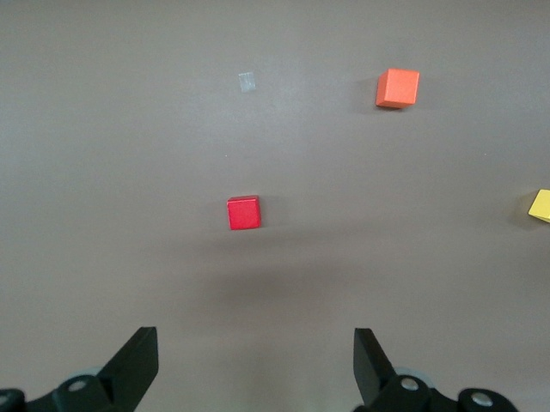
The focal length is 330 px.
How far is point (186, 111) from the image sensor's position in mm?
561

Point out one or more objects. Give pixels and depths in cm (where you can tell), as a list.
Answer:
- brown table [103,172]: 57.5 cm
- orange cube [397,87]: 51.7 cm
- yellow cube [540,206]
- red block [244,213]: 54.3 cm

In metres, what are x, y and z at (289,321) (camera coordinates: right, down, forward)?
(0.022, 0.210, 0.625)

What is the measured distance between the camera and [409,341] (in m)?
0.634

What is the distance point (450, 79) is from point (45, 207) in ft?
2.410

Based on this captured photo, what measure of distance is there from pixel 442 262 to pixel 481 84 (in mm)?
316

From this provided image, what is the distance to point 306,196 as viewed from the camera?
587mm

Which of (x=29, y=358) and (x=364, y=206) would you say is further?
(x=29, y=358)

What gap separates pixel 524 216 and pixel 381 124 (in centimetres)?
31.5

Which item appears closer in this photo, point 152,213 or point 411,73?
point 411,73

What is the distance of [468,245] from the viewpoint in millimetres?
605

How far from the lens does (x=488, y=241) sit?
0.604m

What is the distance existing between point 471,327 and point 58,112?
84.2cm

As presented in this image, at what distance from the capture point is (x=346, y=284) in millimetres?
614

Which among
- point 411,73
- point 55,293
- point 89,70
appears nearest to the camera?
point 411,73

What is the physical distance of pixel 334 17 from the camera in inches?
21.23

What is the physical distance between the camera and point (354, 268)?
23.98 inches

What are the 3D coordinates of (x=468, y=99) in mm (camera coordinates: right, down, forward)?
(326, -187, 564)
